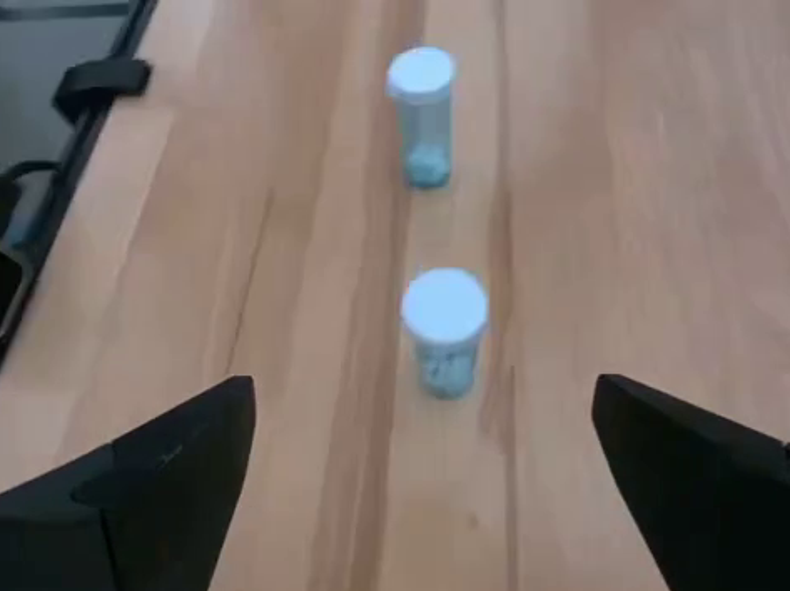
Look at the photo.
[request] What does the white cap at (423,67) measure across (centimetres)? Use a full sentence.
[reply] The true width of the white cap at (423,67) is 2.6 cm.
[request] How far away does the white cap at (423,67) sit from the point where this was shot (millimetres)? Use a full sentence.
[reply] The white cap at (423,67) lies at roughly 213 mm from the camera.
